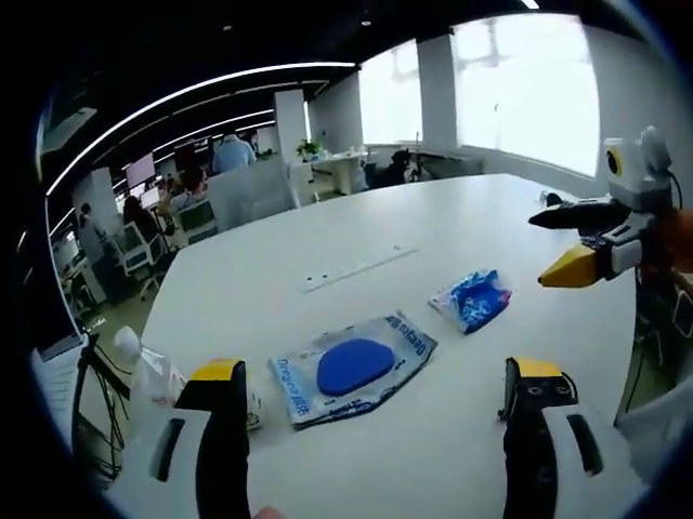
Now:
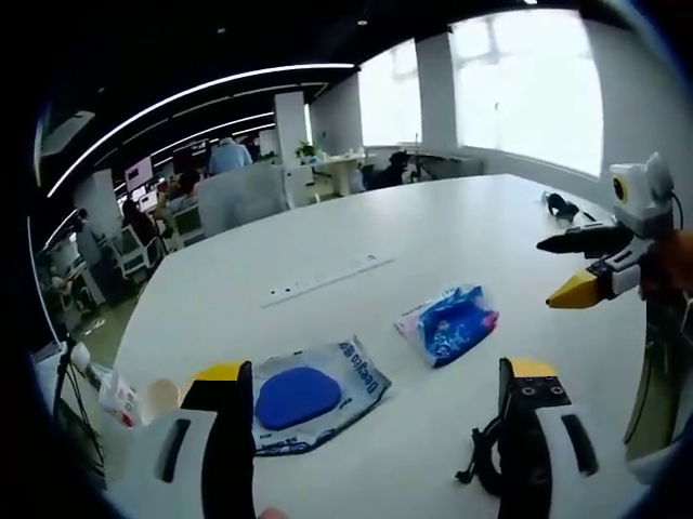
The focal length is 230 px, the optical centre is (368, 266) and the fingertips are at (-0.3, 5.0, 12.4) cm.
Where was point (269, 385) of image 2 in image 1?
[327, 357]
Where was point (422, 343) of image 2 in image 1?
[456, 313]
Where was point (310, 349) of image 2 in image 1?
[359, 324]
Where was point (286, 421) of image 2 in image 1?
[348, 386]
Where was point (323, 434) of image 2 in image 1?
[385, 391]
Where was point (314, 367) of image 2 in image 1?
[367, 337]
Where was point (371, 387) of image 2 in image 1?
[420, 349]
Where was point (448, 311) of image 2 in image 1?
[471, 290]
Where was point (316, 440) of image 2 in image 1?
[380, 398]
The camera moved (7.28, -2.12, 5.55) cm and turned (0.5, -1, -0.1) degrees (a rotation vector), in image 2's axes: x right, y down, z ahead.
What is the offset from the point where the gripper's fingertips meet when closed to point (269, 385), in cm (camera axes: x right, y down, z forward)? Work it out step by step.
In image 1: (327, 357)
Lens distortion: too large to triangulate
Depth ≈ 24.1 cm
Right of the camera ≈ -12.5 cm
Down from the camera ≈ 15.0 cm
From the fingertips = (right, down, depth) − fingertips = (-12.5, 15.0, 24.1) − (-0.3, 5.0, 12.4) = (-12.2, 10.0, 11.7) cm
Would closing now pinch that exact spot? no
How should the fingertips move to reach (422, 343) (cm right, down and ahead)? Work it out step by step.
In image 1: (456, 313)
Lens distortion: too large to triangulate
Depth ≈ 28.6 cm
Right of the camera ≈ 7.1 cm
Down from the camera ≈ 10.2 cm
From the fingertips = (right, down, depth) − fingertips = (7.1, 10.2, 28.6) − (-0.3, 5.0, 12.4) = (7.4, 5.2, 16.2) cm
Would closing now pinch that exact spot? no
